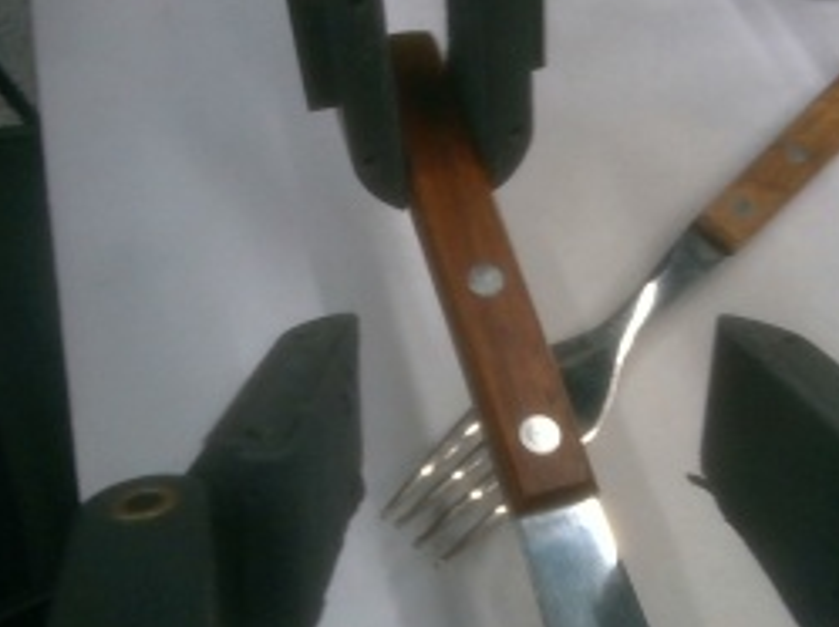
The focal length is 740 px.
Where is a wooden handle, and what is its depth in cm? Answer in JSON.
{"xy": [507, 359], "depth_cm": 11.2}
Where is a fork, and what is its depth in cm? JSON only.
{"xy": [449, 493], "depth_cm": 15.6}
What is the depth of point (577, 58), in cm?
21.6
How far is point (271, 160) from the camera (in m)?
0.190
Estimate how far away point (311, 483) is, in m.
0.074
